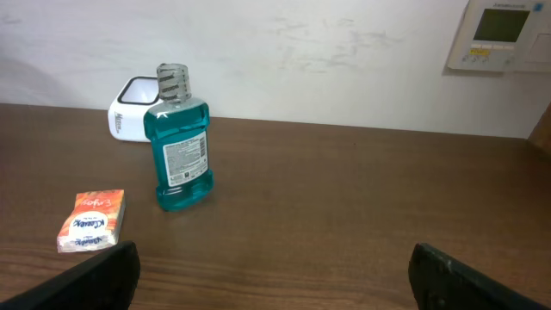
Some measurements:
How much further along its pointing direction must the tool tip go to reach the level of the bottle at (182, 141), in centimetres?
Roughly 22 cm.

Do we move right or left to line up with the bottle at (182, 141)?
Left.

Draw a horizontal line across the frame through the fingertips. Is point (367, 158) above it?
Yes.

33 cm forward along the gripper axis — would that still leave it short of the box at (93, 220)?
No.

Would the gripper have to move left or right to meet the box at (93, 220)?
Left.

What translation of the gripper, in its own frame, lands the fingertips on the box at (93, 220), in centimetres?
Left: 19 cm, then down: 11 cm, then forward: 16 cm.

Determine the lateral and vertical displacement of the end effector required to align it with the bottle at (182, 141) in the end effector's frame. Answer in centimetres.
Left: 11 cm, then down: 5 cm.

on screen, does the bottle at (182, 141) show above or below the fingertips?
Above.

